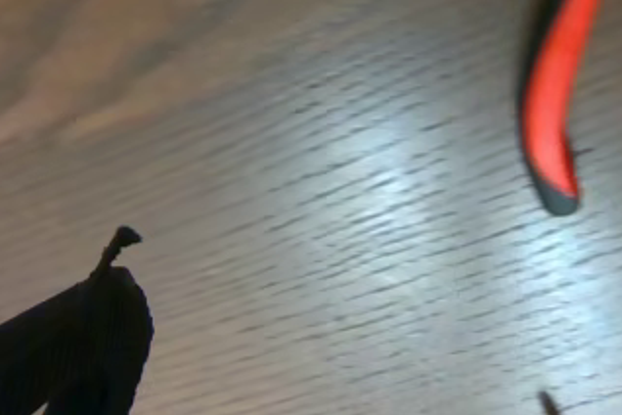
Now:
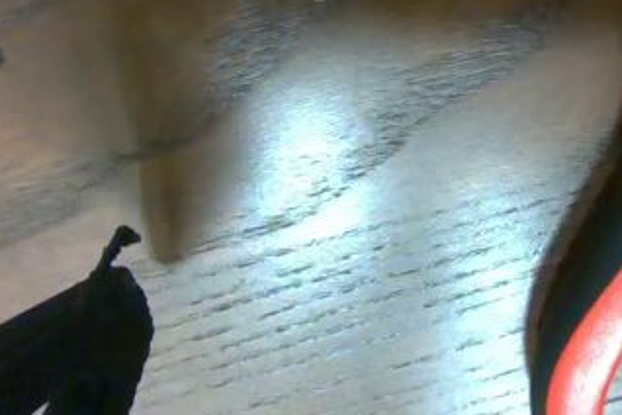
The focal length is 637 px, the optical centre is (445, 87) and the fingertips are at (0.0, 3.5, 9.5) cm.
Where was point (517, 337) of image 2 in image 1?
[508, 103]
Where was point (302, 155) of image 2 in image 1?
out of view
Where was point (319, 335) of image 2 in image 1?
[375, 105]
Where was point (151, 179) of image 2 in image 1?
out of view
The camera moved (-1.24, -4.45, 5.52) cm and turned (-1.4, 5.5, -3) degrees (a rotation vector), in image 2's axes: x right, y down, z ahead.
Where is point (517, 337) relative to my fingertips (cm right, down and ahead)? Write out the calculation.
Match in image 1: (508, 103)
Lens distortion: small
With the camera's turn undone = (508, 103) rotated by (1.4, -5.5, 3) degrees = (446, 89)
Disparity in y = 89 − 337 = -248 px
Pixels from centre = 89 − 87 = 2 px
Depth = (focal length × move down − pixels from centre × move ahead) ÷ disparity = (637 × (-4.45) − 2 × 5.52) ÷ (-248) = (-2834.65 − 11.04) ÷ (-248) = -2845.69 ÷ (-248) = 11.5 cm
Right of the camera = (x − centre x) × depth ÷ focal length = (517 − 445) × 11.5 ÷ 637 = 1.3 cm
Down from the camera = (y − centre y) × depth ÷ focal length = (337 − 87) × 11.5 ÷ 637 = 4.5 cm
Offset = (right, down, depth) − fingertips = (1.3, 4.5, 11.5) − (0.0, 3.5, 9.5) = (1.3, 1.0, 2.0) cm
Is that point where the fingertips would close? maybe
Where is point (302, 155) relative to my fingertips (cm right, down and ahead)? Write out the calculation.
Match in image 1: out of view, so can't triangulate
Estimated depth ≈ 9.6 cm
Right of the camera = (x − centre x) × depth ÷ focal length = (302 − 445) × 9.6 ÷ 637 = -2.2 cm
Down from the camera = (y − centre y) × depth ÷ focal length = (155 − 87) × 9.6 ÷ 637 = 1.0 cm
Offset = (right, down, depth) − fingertips = (-2.2, 1.0, 9.6) − (0.0, 3.5, 9.5) = (-2.2, -2.5, 0.1) cm
Is that point where the fingertips would close? no
